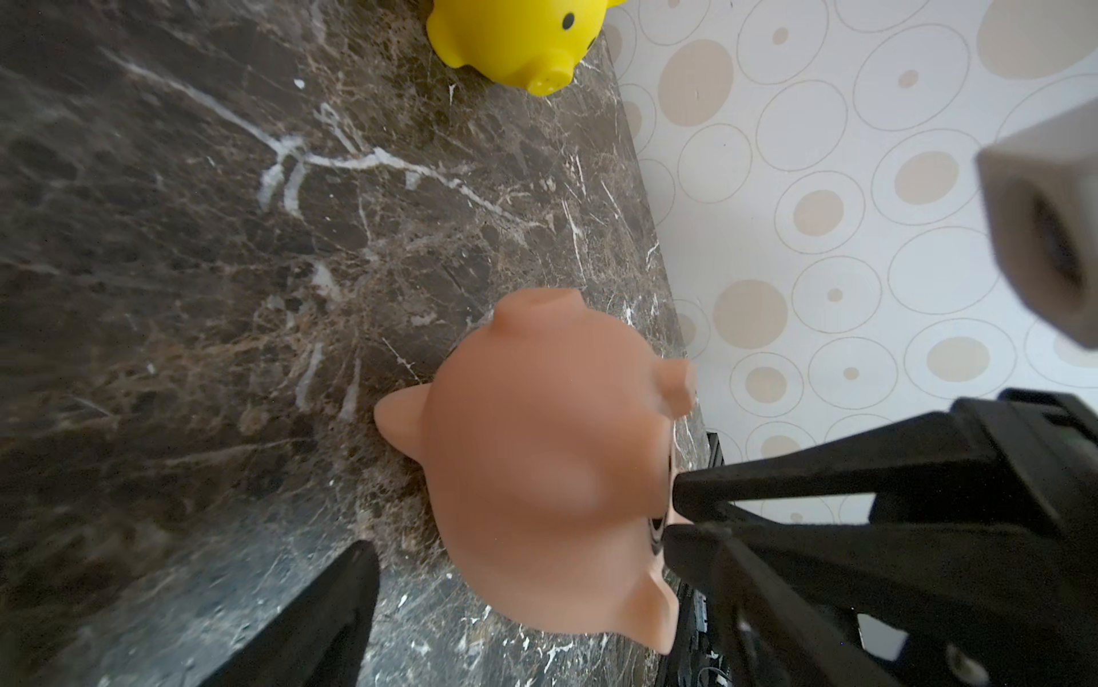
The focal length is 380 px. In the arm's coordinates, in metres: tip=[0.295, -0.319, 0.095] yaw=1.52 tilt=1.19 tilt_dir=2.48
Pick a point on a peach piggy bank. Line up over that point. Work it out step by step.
Peach piggy bank: pixel (535, 433)
Spot straight below the gripper: (352, 547)
Offset right in the image: about 0.001 m
Offset up in the image: about 0.030 m
Image right, in the arm's axes = (cos(yaw), sin(yaw)) = (cos(1.52), sin(1.52)) = (0.051, 0.999)
Image up, in the arm's axes = (-sin(yaw), cos(yaw)) = (-0.999, 0.051)
Move = offset right * image right + offset up * image up = 0.001 * (0.051, 0.999) + 0.030 * (-0.999, 0.051) = (-0.030, 0.003) m
Target = tip + move = (0.295, -0.319) + (-0.030, 0.003) = (0.265, -0.316) m
Length of the move = sqrt((-0.030)^2 + 0.003^2) = 0.030 m
Lined up before moving (within 0.02 m)? 0.030 >= 0.02, so no
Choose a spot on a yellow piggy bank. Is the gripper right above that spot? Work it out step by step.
Yellow piggy bank: pixel (524, 41)
Spot straight below the gripper: (352, 547)
Offset right in the image: about 0.017 m
Offset up in the image: about 0.234 m
Image right, in the arm's axes = (cos(yaw), sin(yaw)) = (cos(1.52), sin(1.52)) = (0.051, 0.999)
Image up, in the arm's axes = (-sin(yaw), cos(yaw)) = (-0.999, 0.051)
Move = offset right * image right + offset up * image up = 0.017 * (0.051, 0.999) + 0.234 * (-0.999, 0.051) = (-0.233, 0.029) m
Target = tip + move = (0.295, -0.319) + (-0.233, 0.029) = (0.062, -0.290) m
Length of the move = sqrt((-0.233)^2 + 0.029^2) = 0.235 m
Lined up (within 0.02 m)? 0.235 >= 0.02, so no
